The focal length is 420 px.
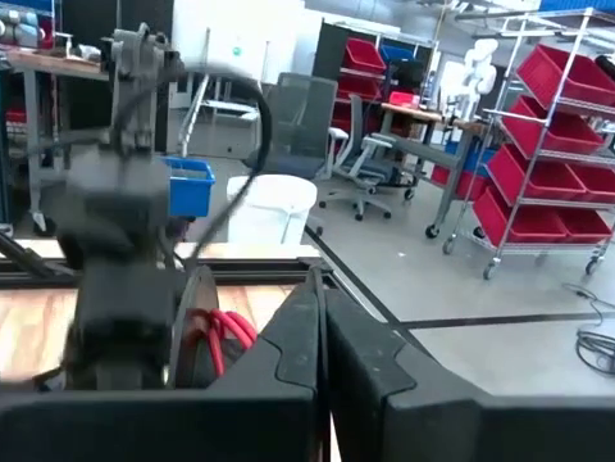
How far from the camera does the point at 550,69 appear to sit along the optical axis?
273.1cm

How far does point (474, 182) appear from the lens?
338.4 cm

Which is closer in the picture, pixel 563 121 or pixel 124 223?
pixel 124 223

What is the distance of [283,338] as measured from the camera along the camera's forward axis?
0.074 meters

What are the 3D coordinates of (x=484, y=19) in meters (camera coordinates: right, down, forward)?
(2.163, -2.584, 5.211)

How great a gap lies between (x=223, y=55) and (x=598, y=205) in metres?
3.747

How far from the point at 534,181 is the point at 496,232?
0.440 metres

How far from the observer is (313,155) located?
311.9 cm

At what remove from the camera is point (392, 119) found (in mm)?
4132

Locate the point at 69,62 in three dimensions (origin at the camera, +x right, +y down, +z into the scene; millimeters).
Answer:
(-1216, -862, 2030)

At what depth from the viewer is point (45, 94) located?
227.7cm

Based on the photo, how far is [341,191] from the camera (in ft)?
13.206

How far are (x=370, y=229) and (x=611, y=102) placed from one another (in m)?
1.844

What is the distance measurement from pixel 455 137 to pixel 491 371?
7.533 ft

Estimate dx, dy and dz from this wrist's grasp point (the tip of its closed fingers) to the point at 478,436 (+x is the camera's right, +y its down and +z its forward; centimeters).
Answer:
(1.3, 0.0, -7.0)

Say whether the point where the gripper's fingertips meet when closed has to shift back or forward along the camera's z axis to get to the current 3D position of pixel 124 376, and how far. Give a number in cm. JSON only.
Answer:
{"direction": "forward", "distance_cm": 12.0}

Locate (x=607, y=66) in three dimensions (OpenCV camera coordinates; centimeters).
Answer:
(205.4, -113.0, 297.0)

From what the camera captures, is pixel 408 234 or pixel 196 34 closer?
pixel 408 234

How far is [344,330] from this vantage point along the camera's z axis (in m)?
0.080

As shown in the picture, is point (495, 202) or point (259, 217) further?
point (495, 202)

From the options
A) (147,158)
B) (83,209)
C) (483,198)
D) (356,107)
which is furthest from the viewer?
(356,107)

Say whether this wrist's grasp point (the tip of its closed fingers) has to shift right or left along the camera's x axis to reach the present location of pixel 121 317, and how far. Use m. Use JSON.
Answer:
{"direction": "left", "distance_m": 0.110}

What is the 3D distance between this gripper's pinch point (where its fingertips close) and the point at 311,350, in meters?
0.039

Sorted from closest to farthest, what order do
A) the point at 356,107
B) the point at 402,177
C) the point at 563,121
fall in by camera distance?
the point at 563,121, the point at 356,107, the point at 402,177

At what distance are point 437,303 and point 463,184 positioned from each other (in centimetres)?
138.3

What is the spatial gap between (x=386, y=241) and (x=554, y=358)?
1.452m

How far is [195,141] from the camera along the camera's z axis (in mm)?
4766
